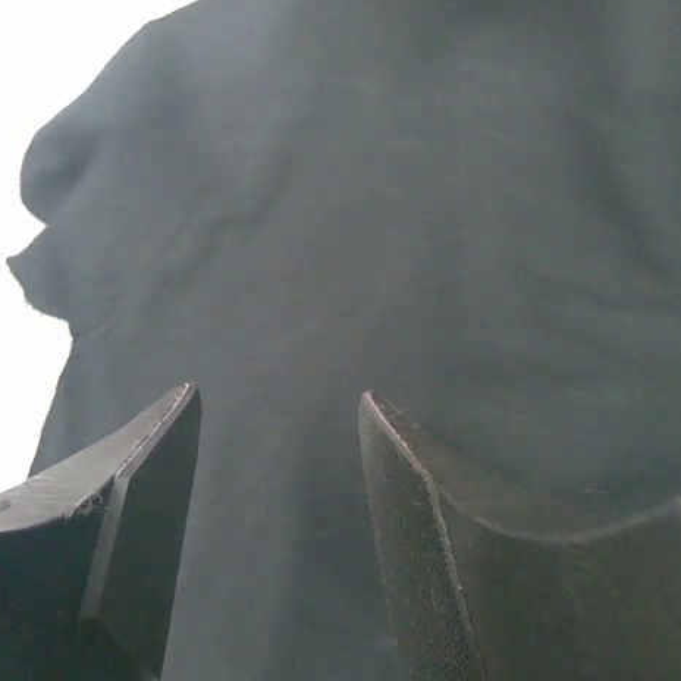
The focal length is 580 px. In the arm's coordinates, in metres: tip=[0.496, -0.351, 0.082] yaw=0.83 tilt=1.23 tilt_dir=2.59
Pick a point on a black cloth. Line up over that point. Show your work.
Black cloth: pixel (465, 197)
Where the gripper would land: (361, 432)
Error right in the image ≈ 0.044 m
Error up in the image ≈ 0.078 m
Image right, in the arm's axes = (cos(yaw), sin(yaw)) = (cos(0.83), sin(0.83)) = (0.675, 0.738)
Image up, in the arm's axes = (-sin(yaw), cos(yaw)) = (-0.738, 0.675)
Move = error right · image right + error up · image up = 0.044 · (0.675, 0.738) + 0.078 · (-0.738, 0.675) = (-0.028, 0.085) m
Goal = tip + move = (0.496, -0.351) + (-0.028, 0.085) = (0.468, -0.266) m
Length of the move = √((-0.028)² + 0.085²) = 0.089 m
Lined up to begin with (within 0.02 m)? 0.089 ≥ 0.02, so no
